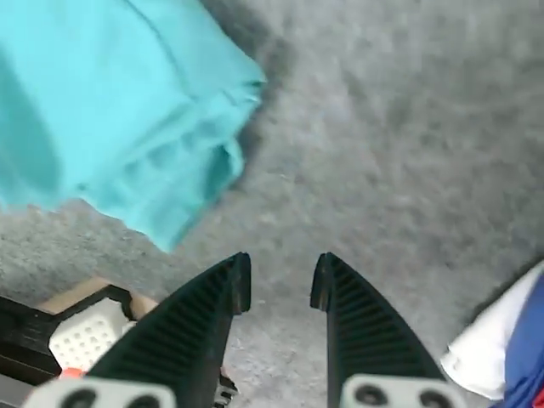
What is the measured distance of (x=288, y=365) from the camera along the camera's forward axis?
0.269m

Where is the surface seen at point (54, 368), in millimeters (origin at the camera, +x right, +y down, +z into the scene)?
(-162, 118, 276)

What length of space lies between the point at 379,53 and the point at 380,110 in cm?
2.4

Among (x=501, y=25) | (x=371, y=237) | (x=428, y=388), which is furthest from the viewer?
(x=371, y=237)

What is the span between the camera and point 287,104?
0.567ft

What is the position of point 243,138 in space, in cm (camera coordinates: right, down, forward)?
(-1.7, -3.2, 18.3)

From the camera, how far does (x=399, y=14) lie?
15.1 centimetres

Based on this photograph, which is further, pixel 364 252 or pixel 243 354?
pixel 243 354

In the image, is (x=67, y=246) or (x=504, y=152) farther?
(x=67, y=246)

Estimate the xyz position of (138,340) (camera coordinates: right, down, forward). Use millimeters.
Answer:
(-32, 31, 88)

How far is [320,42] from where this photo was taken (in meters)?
0.159

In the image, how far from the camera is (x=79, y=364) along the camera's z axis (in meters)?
0.259

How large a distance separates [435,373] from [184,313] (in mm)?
61

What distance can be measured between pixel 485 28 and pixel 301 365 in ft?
0.741

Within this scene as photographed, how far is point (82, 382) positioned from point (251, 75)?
0.369 ft

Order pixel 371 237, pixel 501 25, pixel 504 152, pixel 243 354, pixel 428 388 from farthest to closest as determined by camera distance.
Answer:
pixel 243 354
pixel 371 237
pixel 504 152
pixel 501 25
pixel 428 388

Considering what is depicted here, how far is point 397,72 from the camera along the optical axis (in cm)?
16.2

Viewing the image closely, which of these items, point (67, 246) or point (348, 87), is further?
point (67, 246)

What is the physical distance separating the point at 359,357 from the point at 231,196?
128mm

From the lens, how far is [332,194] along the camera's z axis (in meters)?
0.195

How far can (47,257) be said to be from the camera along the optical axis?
0.234 meters

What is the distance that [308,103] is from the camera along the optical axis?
0.172m

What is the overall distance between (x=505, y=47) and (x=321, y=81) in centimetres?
7.4
